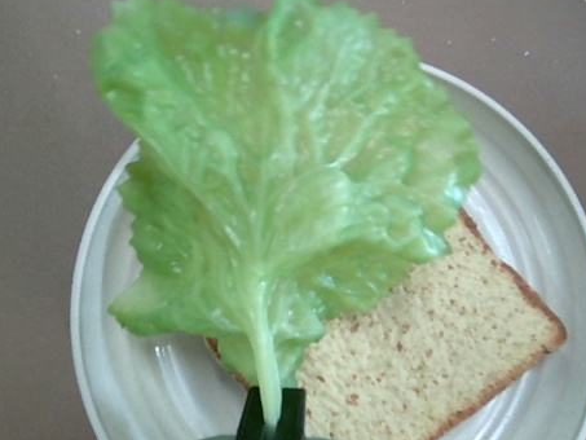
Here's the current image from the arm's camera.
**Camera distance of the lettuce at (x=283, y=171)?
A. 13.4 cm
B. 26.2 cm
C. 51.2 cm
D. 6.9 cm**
A

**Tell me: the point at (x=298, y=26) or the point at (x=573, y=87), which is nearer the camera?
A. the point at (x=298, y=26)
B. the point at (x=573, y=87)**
A

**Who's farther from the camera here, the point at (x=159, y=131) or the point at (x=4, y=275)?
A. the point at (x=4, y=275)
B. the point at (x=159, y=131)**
A

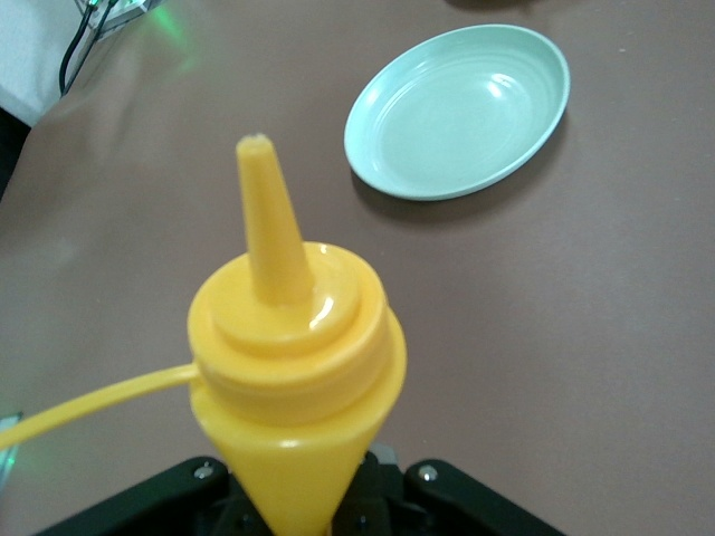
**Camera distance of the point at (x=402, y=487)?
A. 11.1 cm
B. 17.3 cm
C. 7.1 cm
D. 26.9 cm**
A

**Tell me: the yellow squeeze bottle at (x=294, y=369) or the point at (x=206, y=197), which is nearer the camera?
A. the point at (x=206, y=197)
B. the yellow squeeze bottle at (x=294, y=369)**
B

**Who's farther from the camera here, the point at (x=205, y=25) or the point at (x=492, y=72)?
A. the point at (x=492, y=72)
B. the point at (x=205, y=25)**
B

